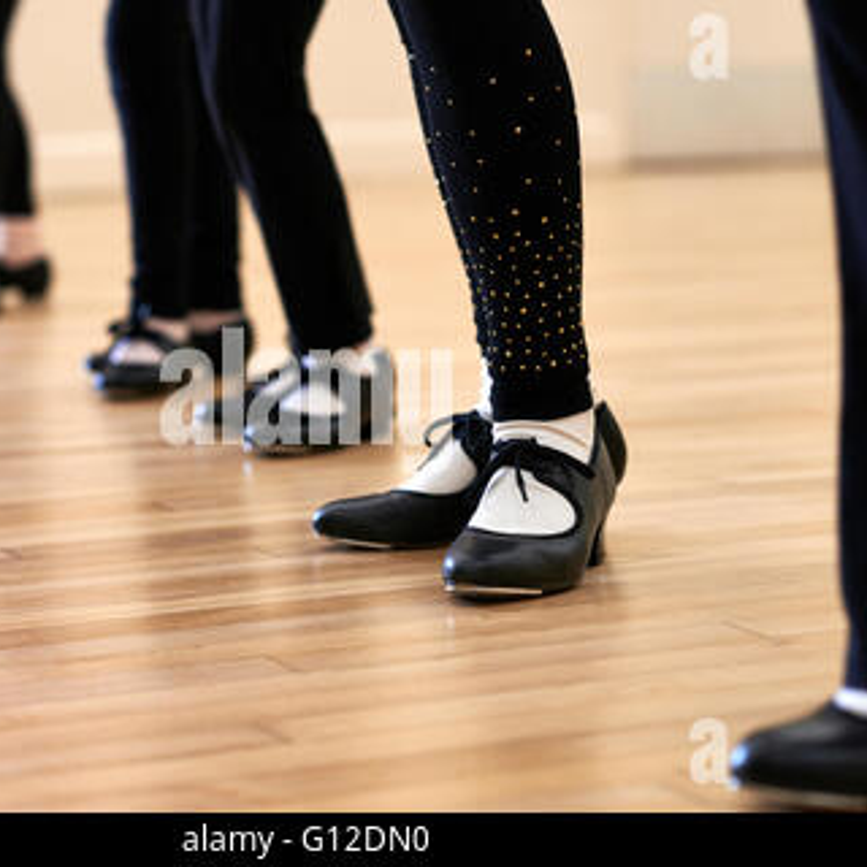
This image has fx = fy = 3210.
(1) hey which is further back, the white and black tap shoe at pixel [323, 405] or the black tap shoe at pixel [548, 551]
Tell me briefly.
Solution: The white and black tap shoe is deeper.
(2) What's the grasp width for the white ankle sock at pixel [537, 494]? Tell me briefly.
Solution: I'd put it at 0.3 feet.
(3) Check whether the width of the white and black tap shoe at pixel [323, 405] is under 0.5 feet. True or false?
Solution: true
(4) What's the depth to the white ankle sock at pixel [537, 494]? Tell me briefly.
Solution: 7.8 feet from the camera.
